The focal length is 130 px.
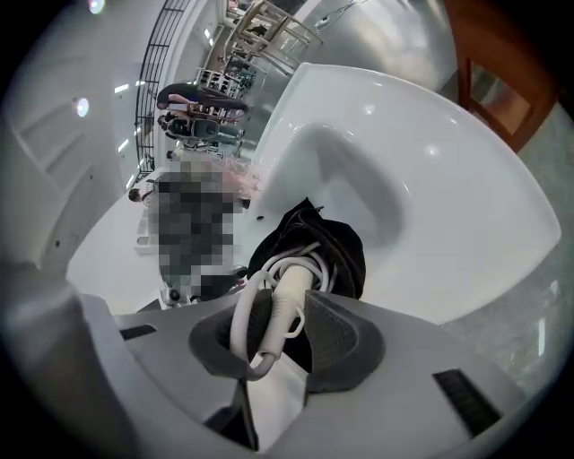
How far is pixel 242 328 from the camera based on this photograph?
0.064 m

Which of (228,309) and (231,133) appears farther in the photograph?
(231,133)

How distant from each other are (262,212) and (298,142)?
0.632 feet

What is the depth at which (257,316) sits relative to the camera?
0.082 meters

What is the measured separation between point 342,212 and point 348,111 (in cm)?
17.3

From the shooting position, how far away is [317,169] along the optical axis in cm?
26.3

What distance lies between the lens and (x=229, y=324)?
2.46 inches

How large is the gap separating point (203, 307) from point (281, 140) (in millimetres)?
277

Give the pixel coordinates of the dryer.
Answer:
(291,291)

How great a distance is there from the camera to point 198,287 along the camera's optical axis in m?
0.175

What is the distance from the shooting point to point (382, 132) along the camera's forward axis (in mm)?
103

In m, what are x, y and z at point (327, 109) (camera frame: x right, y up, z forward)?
(0.052, 0.156, 0.149)

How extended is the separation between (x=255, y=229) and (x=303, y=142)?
27.1 centimetres

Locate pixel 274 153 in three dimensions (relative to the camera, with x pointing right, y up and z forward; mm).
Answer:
(-29, 142, 255)

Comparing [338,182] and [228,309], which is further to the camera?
[338,182]

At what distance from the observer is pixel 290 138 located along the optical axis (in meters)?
0.219

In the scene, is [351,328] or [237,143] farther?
[237,143]

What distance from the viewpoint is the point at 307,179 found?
0.281 metres
